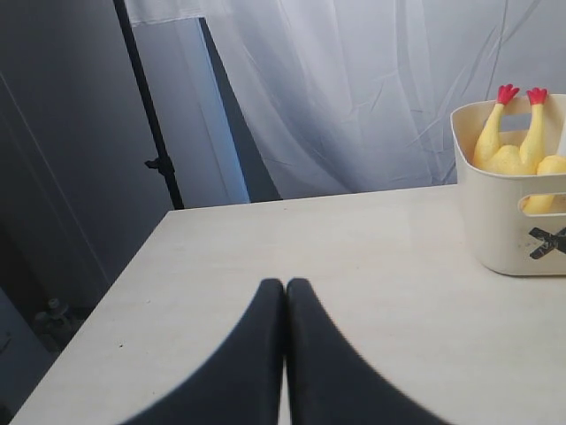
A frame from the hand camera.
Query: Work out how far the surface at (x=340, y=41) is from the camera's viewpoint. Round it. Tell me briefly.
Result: Close to 81 cm.
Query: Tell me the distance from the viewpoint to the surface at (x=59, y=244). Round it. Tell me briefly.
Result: About 160 cm.
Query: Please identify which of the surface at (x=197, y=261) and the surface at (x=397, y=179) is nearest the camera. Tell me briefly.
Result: The surface at (x=197, y=261), it seems.
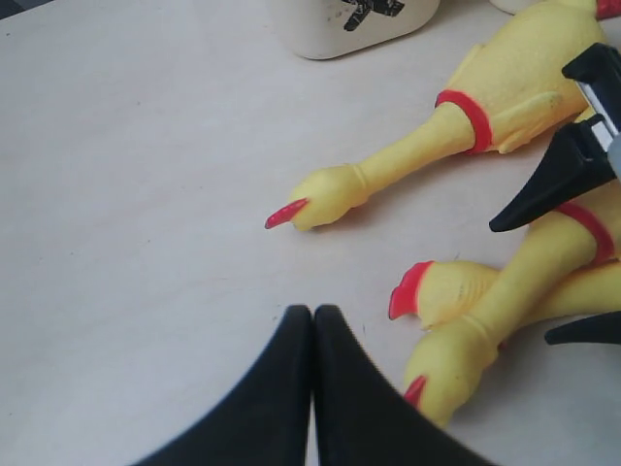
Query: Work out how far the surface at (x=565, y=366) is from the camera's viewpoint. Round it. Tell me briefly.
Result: Close to 30 cm.
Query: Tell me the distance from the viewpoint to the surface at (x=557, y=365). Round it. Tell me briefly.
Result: About 30 cm.
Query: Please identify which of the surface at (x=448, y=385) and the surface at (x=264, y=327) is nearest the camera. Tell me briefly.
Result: The surface at (x=448, y=385), it seems.
